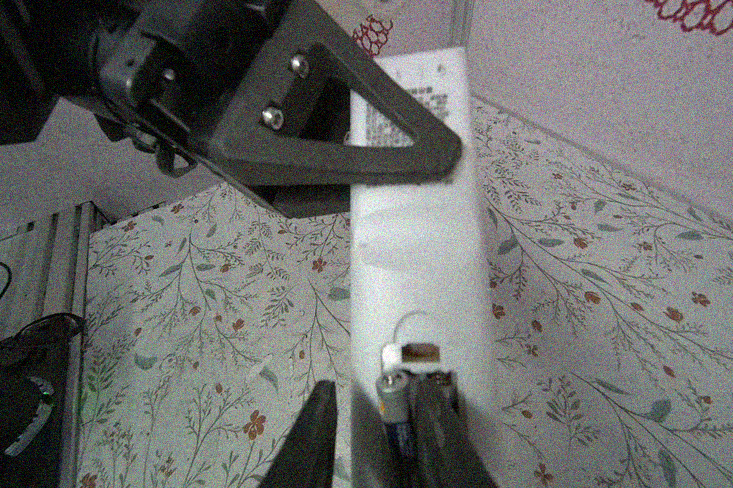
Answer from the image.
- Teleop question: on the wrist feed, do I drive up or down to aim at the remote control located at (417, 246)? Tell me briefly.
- Up from the camera's view.
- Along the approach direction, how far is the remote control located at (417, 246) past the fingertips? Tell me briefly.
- Roughly 3.0 cm ahead of the tips.
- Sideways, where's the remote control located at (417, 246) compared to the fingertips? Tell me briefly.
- 1.5 cm right or so.
